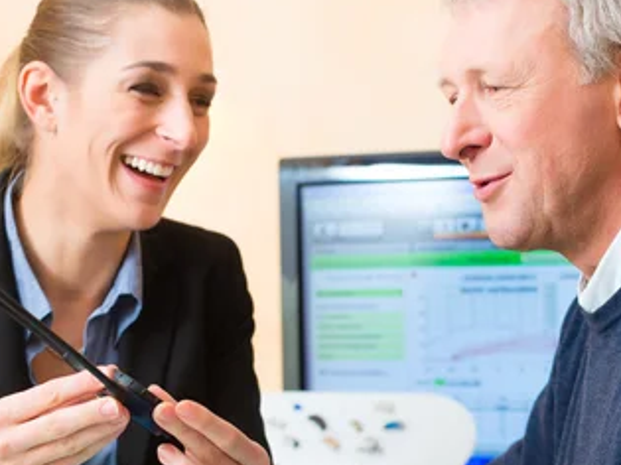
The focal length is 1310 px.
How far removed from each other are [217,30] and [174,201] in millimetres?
359

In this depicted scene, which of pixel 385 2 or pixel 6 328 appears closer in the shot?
pixel 6 328

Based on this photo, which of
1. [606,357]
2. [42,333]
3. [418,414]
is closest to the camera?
[42,333]

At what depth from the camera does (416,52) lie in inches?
99.9

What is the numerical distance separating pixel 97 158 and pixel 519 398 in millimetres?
1059

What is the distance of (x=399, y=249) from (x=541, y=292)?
0.27m

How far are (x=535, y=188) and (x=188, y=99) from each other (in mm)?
458

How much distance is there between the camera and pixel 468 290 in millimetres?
2316

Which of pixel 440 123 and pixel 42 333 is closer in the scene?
pixel 42 333

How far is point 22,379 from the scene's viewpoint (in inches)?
57.4

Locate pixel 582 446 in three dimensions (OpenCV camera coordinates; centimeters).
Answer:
(26, 20, 123)

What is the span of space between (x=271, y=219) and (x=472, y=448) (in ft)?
2.43

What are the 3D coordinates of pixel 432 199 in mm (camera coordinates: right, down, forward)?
(218, -58, 2327)

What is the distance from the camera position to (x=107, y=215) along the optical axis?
4.97 feet

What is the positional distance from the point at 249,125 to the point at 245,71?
11cm

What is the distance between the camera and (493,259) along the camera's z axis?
7.51 ft

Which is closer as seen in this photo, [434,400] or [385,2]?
[434,400]

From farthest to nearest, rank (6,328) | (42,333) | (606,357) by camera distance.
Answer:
1. (6,328)
2. (606,357)
3. (42,333)

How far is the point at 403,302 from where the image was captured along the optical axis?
235 cm

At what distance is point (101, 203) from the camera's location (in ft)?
4.96

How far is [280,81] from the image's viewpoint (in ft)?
8.64

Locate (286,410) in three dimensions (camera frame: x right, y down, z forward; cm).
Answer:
(-4, 30, 218)

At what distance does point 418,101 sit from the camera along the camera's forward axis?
2.53 m
